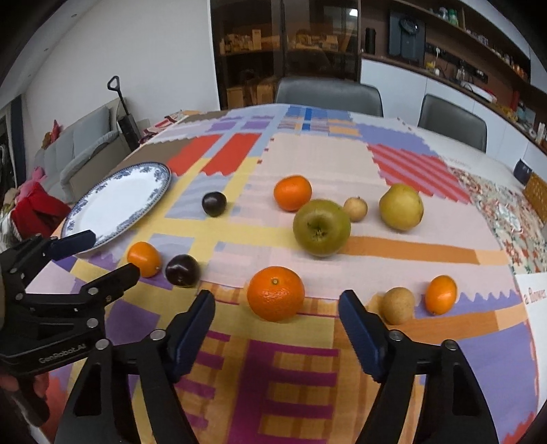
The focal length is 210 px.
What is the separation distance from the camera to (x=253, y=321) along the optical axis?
0.148 meters

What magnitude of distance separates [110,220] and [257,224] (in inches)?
8.44

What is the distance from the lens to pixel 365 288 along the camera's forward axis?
0.533 feet

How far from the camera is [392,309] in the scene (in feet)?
0.429

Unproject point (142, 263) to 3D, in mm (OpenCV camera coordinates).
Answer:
(-119, 25, 160)

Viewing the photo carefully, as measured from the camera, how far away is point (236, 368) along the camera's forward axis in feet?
0.403

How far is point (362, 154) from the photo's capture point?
0.332 m

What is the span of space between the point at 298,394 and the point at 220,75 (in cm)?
144.3

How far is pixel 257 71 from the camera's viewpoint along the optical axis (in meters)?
1.036

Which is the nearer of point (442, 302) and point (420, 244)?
point (442, 302)

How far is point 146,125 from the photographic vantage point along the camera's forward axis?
4.996 feet

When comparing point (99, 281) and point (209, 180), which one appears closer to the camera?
point (99, 281)

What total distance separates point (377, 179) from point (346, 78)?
1181mm

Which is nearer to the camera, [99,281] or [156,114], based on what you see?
[99,281]

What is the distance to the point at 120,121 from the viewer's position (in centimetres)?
126.0

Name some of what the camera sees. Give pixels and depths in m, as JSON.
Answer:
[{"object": "small orange", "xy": [441, 294], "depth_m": 0.125}, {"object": "mandarin", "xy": [275, 294], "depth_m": 0.130}, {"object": "green apple", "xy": [321, 227], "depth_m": 0.162}, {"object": "brown fruit", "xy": [398, 305], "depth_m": 0.129}, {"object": "yellow pear", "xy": [402, 207], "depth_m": 0.179}]

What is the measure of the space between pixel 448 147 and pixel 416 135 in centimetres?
11.5

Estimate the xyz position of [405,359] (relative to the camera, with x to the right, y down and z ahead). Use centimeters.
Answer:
(4.6, 4.5, 5.6)
